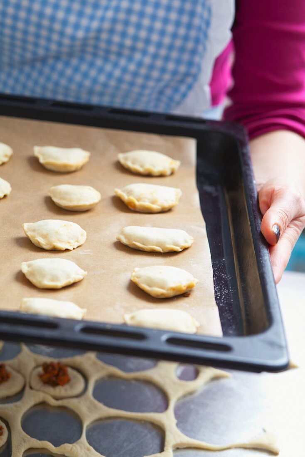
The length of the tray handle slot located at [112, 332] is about 5.9 cm.
